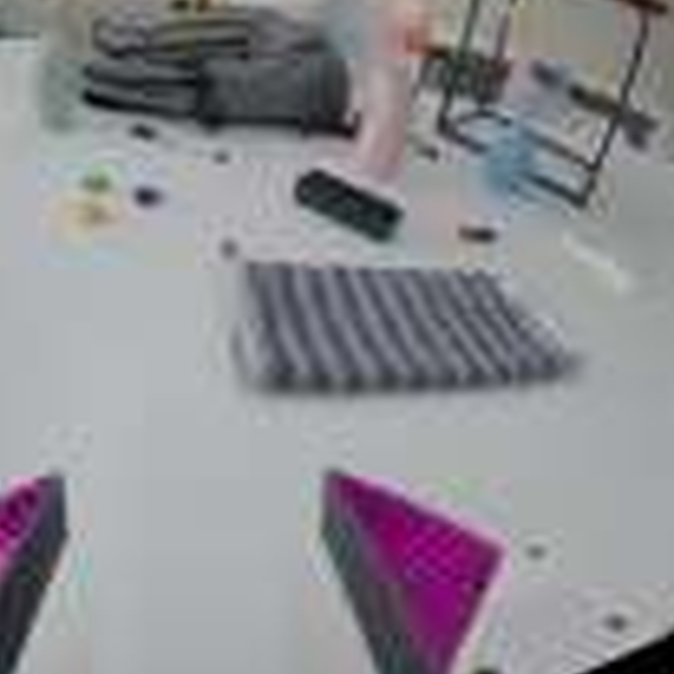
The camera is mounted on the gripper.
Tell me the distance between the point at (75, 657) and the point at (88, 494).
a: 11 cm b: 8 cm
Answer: a
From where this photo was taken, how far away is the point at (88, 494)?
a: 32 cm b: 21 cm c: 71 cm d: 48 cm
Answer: a
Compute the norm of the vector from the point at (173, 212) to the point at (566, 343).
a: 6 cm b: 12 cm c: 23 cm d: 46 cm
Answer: d
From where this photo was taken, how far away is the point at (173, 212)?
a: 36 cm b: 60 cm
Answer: b
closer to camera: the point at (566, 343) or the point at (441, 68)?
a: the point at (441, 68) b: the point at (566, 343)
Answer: b
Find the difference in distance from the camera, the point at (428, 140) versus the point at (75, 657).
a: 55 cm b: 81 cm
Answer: b
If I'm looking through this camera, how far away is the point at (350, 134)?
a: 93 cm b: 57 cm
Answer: a
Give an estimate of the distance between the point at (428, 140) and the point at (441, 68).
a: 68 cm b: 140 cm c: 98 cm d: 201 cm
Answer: d
